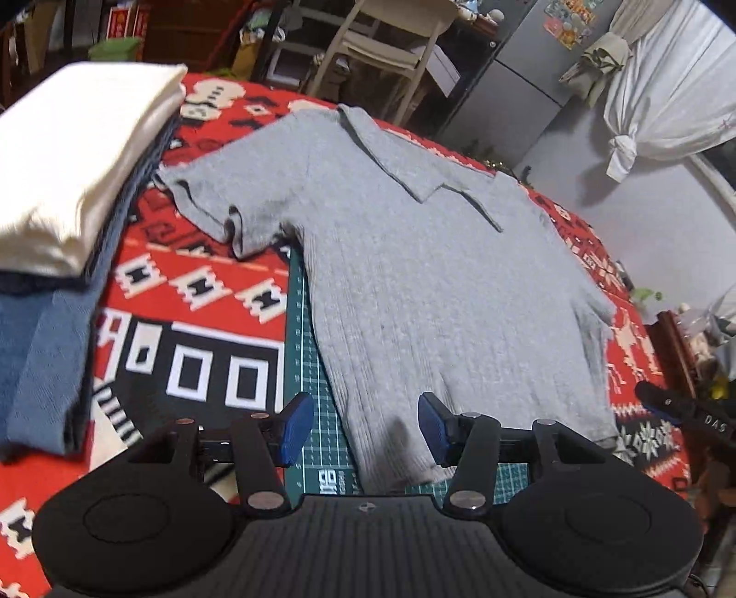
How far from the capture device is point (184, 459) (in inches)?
2.82

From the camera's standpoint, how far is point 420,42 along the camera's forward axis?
3.936 feet

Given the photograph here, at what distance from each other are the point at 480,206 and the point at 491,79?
1.386 m

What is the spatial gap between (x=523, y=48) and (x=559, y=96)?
350 millimetres

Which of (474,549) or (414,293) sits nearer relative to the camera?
(474,549)

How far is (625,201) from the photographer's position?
1148 millimetres

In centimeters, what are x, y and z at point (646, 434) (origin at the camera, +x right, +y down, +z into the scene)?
(37.4, 15.3, 33.1)

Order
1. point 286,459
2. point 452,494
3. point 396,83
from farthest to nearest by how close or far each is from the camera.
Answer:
1. point 396,83
2. point 286,459
3. point 452,494

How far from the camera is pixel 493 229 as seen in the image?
380mm

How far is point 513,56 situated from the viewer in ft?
3.677

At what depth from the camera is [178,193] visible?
0.706 feet

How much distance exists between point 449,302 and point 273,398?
16.3 cm

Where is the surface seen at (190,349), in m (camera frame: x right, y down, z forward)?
(-0.101, 0.016, 0.175)

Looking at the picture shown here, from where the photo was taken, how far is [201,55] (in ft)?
3.508

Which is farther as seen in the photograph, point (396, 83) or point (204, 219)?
point (396, 83)

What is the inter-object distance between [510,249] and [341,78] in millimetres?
1465

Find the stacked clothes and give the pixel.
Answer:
[69, 184]

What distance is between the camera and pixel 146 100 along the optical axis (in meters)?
0.166
